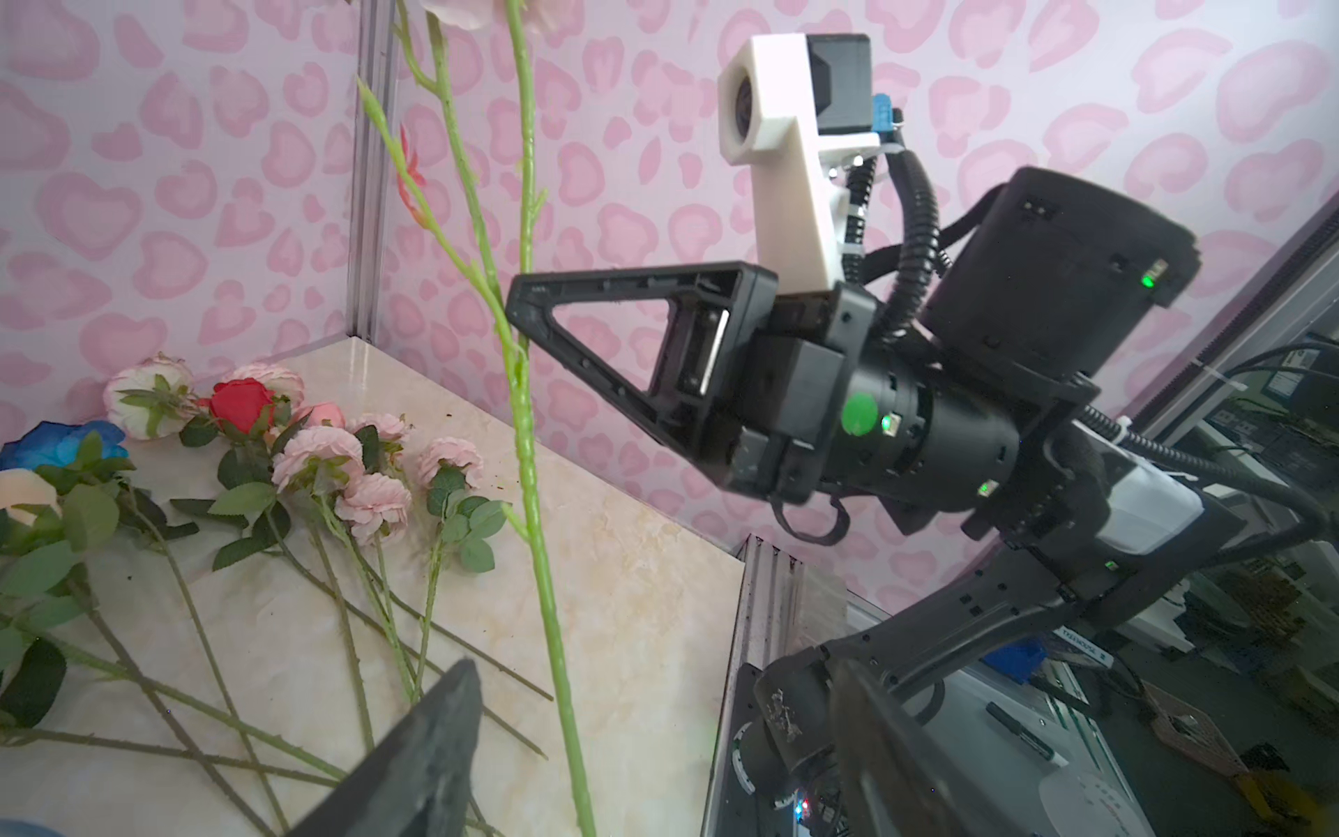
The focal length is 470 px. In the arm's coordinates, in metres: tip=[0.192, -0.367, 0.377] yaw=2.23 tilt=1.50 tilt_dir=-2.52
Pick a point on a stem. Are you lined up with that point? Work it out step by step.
Stem: at (137, 745)
Going straight down, the gripper lands: below the picture
Offset right in the picture ≈ -0.234 m
Offset up in the picture ≈ 0.116 m
Picture right, in the arm's axes = (cos(yaw), sin(yaw)) = (cos(2.23), sin(2.23)) = (-0.612, 0.790)
Picture up, in the arm's axes = (-sin(yaw), cos(yaw)) = (-0.790, -0.612)
Move = offset right × picture right + offset up × picture up = -0.234 × (-0.612, 0.790) + 0.116 × (-0.790, -0.612) = (0.052, -0.256) m
New position = tip + move = (0.192, -0.367) + (0.052, -0.256) = (0.244, -0.623) m
Distance to move = √(0.052² + (-0.256)²) = 0.261 m
Lined up (within 0.02 m)? 0.261 ≥ 0.02, so no
